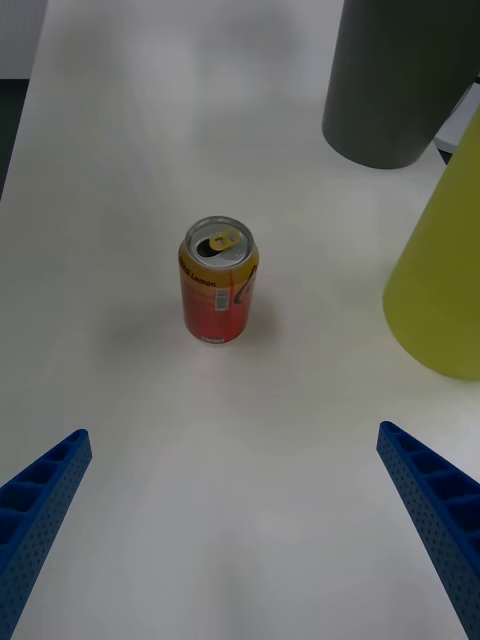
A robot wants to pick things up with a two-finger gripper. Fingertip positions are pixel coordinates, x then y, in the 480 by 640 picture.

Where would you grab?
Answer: [[166, 263], [270, 274]]

